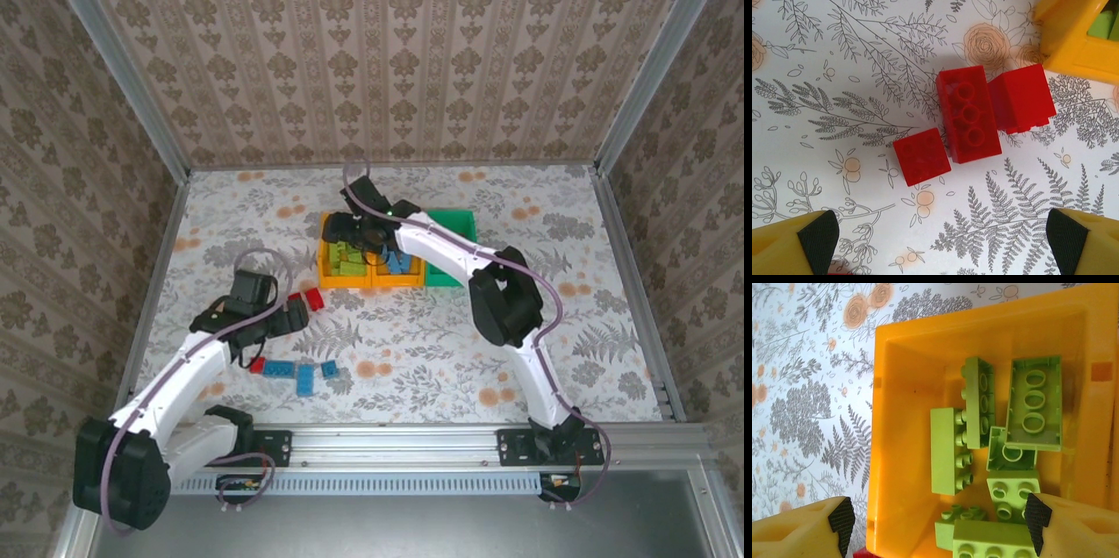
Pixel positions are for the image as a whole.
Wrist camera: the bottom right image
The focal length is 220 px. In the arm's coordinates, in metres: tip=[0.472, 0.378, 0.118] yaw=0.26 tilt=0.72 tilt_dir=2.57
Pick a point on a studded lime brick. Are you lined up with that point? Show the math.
Studded lime brick: at (993, 541)
Going straight down, the gripper lands at: (987, 479)
Offset right in the picture ~ 0.007 m
Offset up in the picture ~ -0.033 m
Picture right, in the arm's axes = (cos(yaw), sin(yaw)) = (cos(0.26), sin(0.26)) = (0.966, 0.257)
Picture up, in the arm's axes = (-sin(yaw), cos(yaw)) = (-0.257, 0.966)
Move = offset right * picture right + offset up * picture up = 0.007 * (0.966, 0.257) + (-0.033) * (-0.257, 0.966) = (0.015, -0.030) m
Target = tip + move = (0.472, 0.378) + (0.015, -0.030) = (0.487, 0.348) m
Length of the move = sqrt(0.015**2 + (-0.030)**2) = 0.034 m
Lined up (within 0.02 m)? 0.034 >= 0.02, so no
